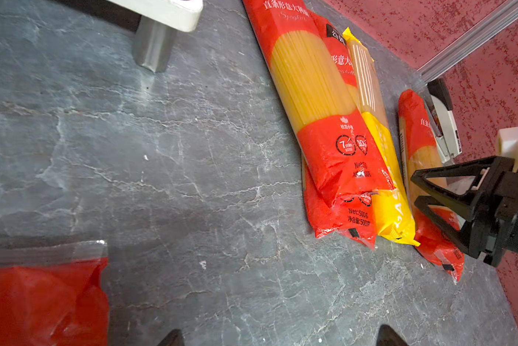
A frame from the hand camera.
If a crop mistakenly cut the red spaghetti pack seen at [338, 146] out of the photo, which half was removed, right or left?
Right.

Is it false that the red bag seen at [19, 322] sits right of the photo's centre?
Yes.

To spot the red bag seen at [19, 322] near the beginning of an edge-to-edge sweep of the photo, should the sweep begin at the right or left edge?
Left.

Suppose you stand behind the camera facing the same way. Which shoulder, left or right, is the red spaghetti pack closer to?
Right.

